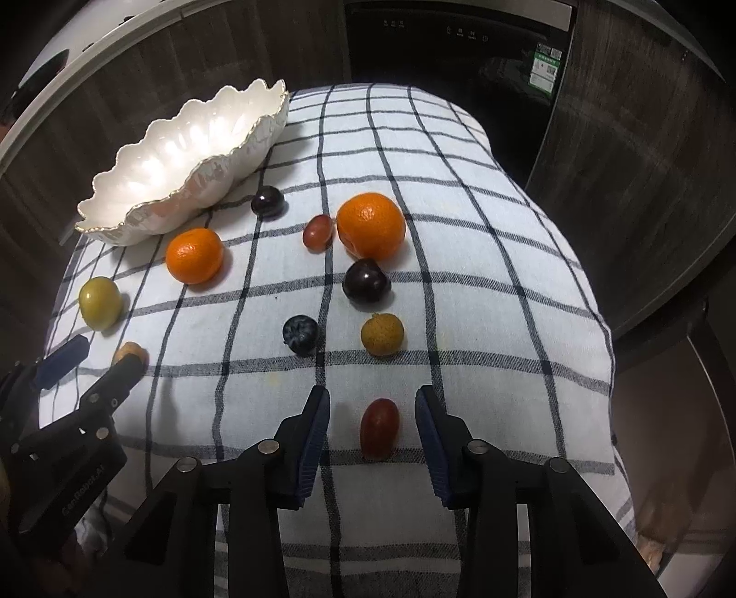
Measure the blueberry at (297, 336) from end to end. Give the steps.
Physical size: about 2.0 cm
Edge pixels: (289, 346), (313, 319)
Size in the image = sqrt((313 - 289)^2 + (346 - 319)^2) = 36 px
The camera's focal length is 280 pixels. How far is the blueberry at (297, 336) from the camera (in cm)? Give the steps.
Depth = focal length * physical size / size in the image = 280 * 2.0 / 36 = 15.6 cm
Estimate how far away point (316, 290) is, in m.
0.177
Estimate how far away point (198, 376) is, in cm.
15.4
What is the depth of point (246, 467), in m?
0.062
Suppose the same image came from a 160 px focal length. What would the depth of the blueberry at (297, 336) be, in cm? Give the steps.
Depth = focal length * physical size / size in the image = 160 * 2.0 / 36 = 8.9 cm
